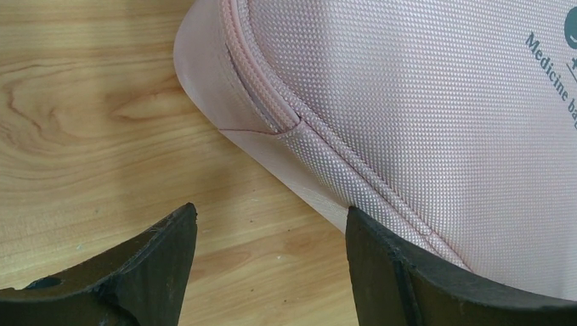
I'd like to know which is nearer the camera: the surface at x=552, y=278 or the surface at x=296, y=53.
[A] the surface at x=552, y=278
[B] the surface at x=296, y=53
[B] the surface at x=296, y=53
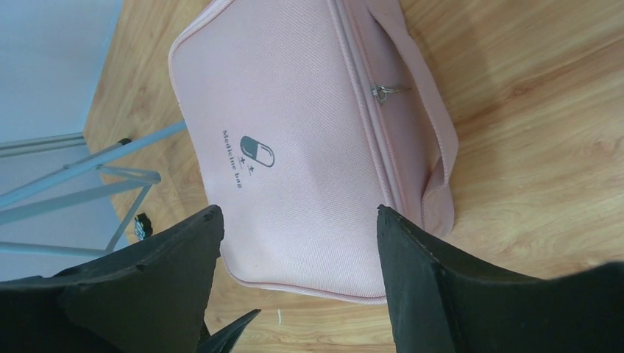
I'd like to know which is nearer the camera: the surface at x=98, y=118 or the surface at x=321, y=157.
[A] the surface at x=98, y=118
[B] the surface at x=321, y=157
[B] the surface at x=321, y=157
